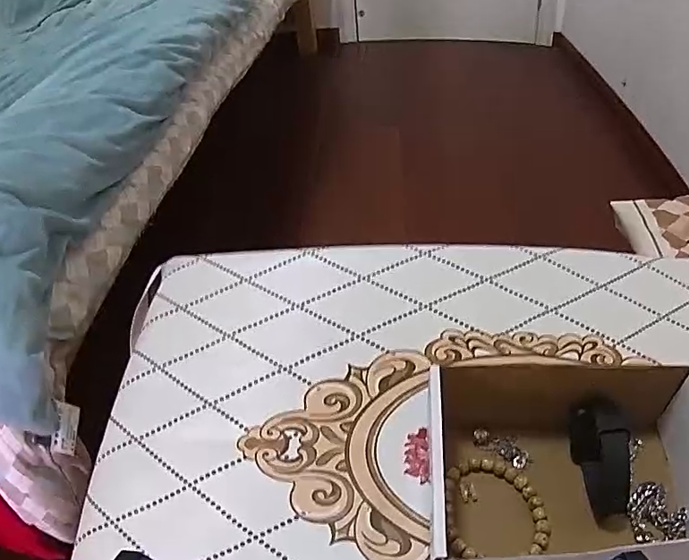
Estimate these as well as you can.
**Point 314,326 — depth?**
45.2 centimetres.

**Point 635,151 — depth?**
154.8 centimetres.

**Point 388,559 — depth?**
30.2 centimetres.

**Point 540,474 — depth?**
33.3 centimetres.

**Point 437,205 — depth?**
134.9 centimetres.

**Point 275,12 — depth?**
137.7 centimetres.

